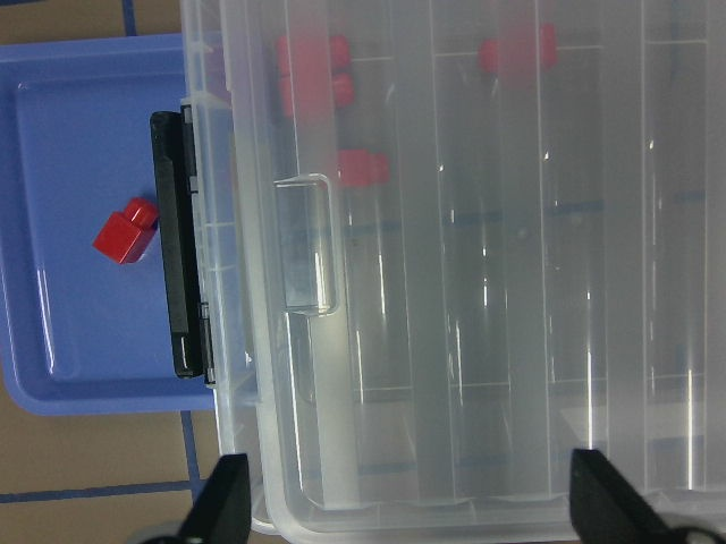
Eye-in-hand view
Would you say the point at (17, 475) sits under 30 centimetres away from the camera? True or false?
False.
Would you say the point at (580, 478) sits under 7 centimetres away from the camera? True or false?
False.
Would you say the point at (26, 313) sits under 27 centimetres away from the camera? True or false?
False.
